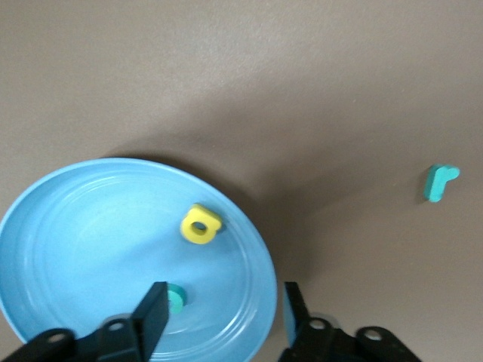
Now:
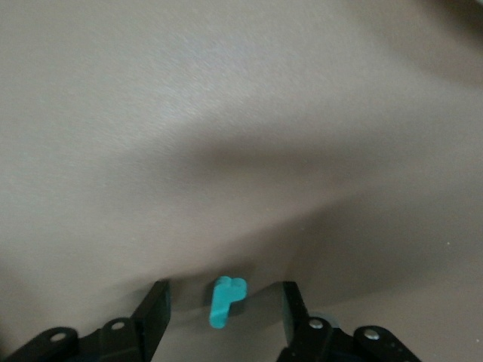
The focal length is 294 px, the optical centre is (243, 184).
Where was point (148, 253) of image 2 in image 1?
[381, 150]
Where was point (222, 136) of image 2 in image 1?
[448, 51]
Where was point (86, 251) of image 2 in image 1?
[335, 153]
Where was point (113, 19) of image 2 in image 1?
out of view
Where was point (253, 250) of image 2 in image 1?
[462, 140]
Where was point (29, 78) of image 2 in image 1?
[303, 18]
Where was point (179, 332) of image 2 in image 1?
[398, 211]
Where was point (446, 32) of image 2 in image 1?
out of view
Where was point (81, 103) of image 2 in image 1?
[341, 34]
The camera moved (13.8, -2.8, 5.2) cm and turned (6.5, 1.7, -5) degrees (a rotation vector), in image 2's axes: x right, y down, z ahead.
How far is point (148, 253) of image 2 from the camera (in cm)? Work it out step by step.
Match in image 1: (381, 150)
Lens distortion: small
Without the rotation = (381, 150) rotated by (-6.5, -1.7, 5) degrees = (371, 195)
Disparity in x = 371 - 148 = 223 px
Pixels from centre = 371 - 243 = 128 px
Depth = (focal length * move right - pixels from centre * move ahead) / disparity = (294 * 13.8 - 128 * 5.2) / 223 = (4057.2 - 665.6) / 223 = 3391.6 / 223 = 15.2 cm
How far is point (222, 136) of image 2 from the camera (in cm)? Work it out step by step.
Match in image 1: (448, 51)
Lens distortion: small
Without the rotation = (448, 51) rotated by (-6.5, -1.7, 5) degrees = (436, 108)
Disparity in x = 436 - 222 = 214 px
Pixels from centre = 436 - 243 = 193 px
Depth = (focal length * move right - pixels from centre * move ahead) / disparity = (294 * 13.8 - 193 * 5.2) / 214 = (4057.2 - 1003.6) / 214 = 3053.6 / 214 = 14.3 cm
